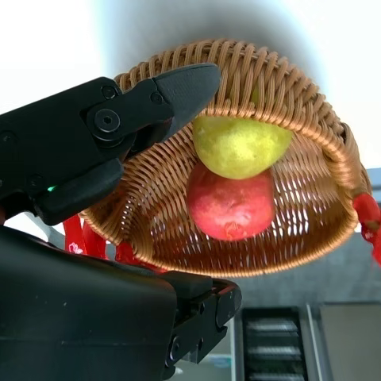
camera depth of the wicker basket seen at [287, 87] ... 13.9 centimeters
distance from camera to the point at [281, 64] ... 14.1 centimeters
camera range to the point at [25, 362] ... 5.4 centimeters
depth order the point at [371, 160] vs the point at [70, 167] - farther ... The point at [371, 160]
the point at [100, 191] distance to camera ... 8.3 centimeters
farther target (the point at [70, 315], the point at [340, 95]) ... The point at [340, 95]
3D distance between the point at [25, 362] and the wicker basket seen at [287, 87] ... 13.5 centimeters
